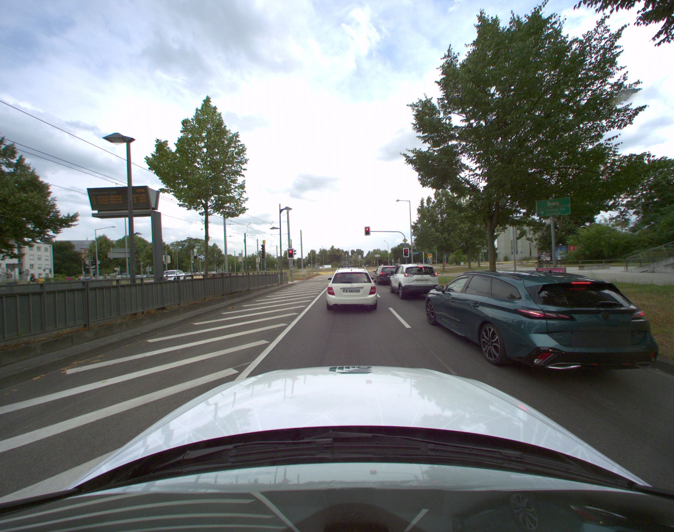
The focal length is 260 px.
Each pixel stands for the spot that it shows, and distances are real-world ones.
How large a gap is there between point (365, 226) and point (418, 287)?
58.3 feet

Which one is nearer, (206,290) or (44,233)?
(206,290)

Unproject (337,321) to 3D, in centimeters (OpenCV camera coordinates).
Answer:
(4, 165, 788)

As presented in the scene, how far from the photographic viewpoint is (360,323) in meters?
7.27

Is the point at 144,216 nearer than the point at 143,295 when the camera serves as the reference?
No

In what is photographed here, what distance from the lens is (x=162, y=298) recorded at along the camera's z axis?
7538 mm

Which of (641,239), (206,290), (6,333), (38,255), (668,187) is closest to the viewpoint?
(6,333)

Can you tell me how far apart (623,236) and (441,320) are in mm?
50067

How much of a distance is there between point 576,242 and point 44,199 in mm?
69045

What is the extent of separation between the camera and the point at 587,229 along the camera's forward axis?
4180cm

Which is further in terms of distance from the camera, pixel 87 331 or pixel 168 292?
pixel 168 292

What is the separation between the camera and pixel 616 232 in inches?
1492

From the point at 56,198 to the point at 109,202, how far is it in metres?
28.9

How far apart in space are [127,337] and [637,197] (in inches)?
3271

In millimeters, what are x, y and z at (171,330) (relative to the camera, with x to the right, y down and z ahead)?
(-4023, 1565, 6529)

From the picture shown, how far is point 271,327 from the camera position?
6.76m

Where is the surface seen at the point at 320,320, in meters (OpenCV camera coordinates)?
(-0.44, 1.52, 7.35)

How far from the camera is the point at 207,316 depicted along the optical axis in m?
8.39

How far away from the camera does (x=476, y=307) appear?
443 cm

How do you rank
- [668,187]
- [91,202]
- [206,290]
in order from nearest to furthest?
[91,202]
[206,290]
[668,187]

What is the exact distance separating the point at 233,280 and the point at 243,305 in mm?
2011

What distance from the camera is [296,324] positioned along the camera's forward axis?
6.99 metres

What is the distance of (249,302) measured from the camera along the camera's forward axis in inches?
458
